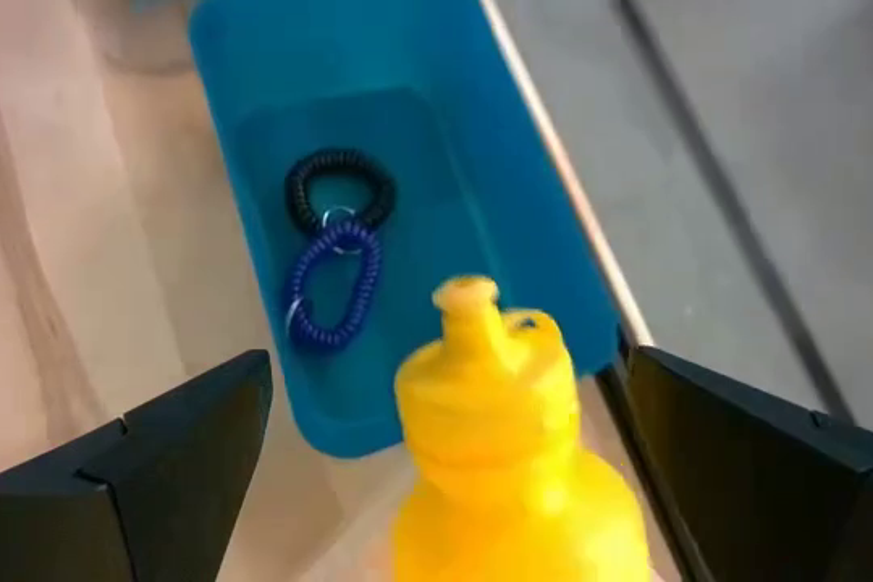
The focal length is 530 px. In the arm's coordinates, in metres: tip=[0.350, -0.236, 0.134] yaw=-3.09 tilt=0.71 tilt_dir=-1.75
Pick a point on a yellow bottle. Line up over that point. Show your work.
Yellow bottle: at (492, 447)
Going straight down, the gripper lands at: (443, 387)
Gap right in the image ≈ 0.012 m
Gap up in the image ≈ -0.013 m
Image right, in the arm's axes = (cos(yaw), sin(yaw)) = (cos(-3.09), sin(-3.09)) = (-0.999, -0.052)
Image up, in the arm's axes = (-sin(yaw), cos(yaw)) = (0.052, -0.999)
Move = gap right × image right + gap up × image up = 0.012 × (-0.999, -0.052) + (-0.013) × (0.052, -0.999) = (-0.013, 0.012) m
New position = tip + move = (0.350, -0.236) + (-0.013, 0.012) = (0.337, -0.224) m
Length of the move = √((-0.013)² + 0.012²) = 0.018 m
Already lined up (within 0.02 m)? 0.018 < 0.02, so yes
